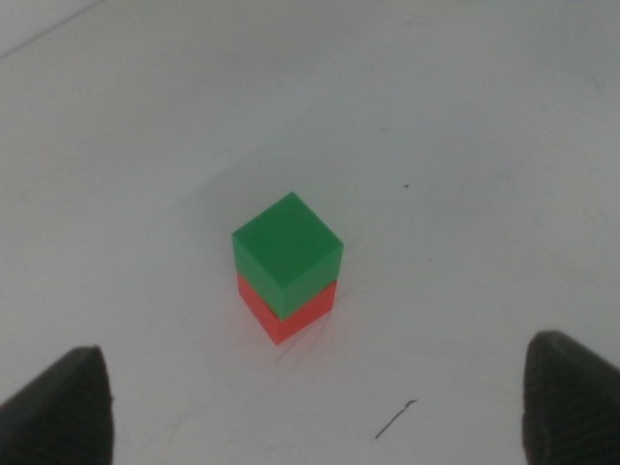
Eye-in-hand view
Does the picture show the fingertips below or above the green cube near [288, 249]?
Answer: In the picture, the fingertips are below the green cube near [288, 249].
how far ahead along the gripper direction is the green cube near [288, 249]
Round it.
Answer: I'd say 0.28 m.
